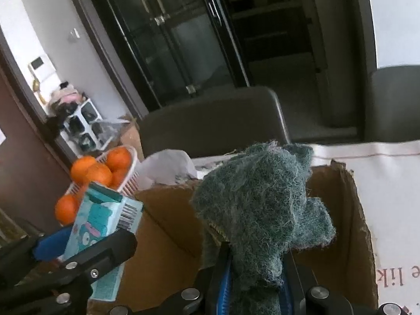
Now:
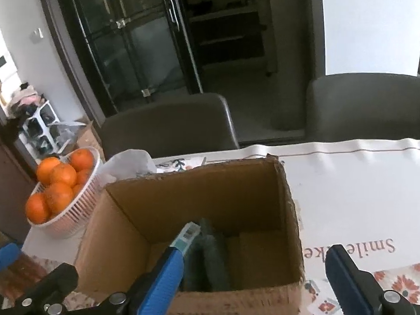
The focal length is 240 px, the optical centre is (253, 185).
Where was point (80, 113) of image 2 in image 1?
[123, 110]
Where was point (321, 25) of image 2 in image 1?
[369, 17]
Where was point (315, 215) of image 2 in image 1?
[379, 230]
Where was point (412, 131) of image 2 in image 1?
out of view
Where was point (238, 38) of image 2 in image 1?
[283, 34]
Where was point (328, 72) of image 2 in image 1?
[380, 66]
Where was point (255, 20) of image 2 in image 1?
[300, 15]
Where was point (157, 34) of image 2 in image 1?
[199, 31]
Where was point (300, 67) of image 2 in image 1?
[350, 62]
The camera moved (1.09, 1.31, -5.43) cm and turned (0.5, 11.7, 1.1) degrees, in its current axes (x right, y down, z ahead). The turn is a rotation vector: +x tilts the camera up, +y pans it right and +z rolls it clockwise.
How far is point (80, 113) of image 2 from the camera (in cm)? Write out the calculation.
Same point in image 1: (123, 110)
Lens distortion: too large to triangulate
Estimated depth ≈ 132.3 cm
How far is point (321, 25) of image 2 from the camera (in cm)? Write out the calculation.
Same point in image 1: (369, 17)
Lens distortion: too large to triangulate
Estimated depth ≈ 95.0 cm
